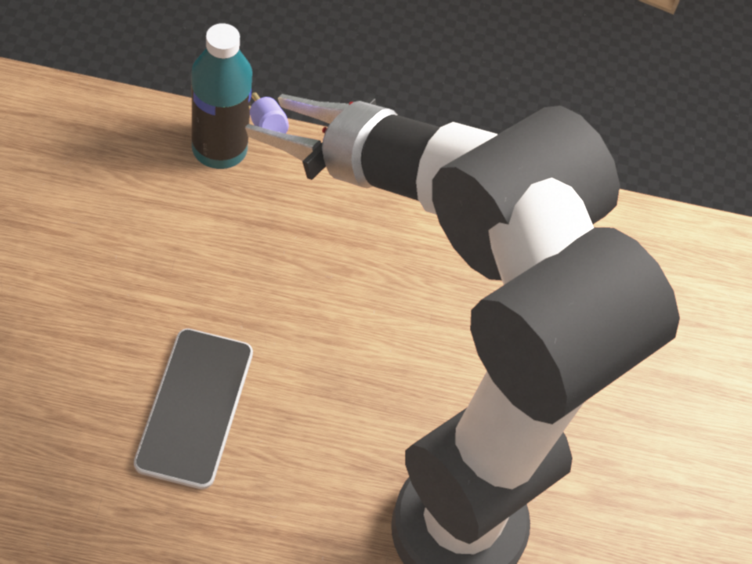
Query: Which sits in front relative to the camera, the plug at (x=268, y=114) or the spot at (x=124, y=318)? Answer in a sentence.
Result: That would be the plug at (x=268, y=114).
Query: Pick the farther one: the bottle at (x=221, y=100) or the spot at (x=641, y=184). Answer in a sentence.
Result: The spot at (x=641, y=184) is farther.
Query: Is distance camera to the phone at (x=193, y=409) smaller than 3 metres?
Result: yes
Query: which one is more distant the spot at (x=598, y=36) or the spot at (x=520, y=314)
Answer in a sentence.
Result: The spot at (x=598, y=36), it's more distant.
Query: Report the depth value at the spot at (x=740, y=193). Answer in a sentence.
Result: The depth is 2.63 metres.
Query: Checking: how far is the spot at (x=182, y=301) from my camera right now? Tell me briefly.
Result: Approximately 1.32 metres.
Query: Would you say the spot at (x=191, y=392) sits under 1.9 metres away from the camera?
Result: yes
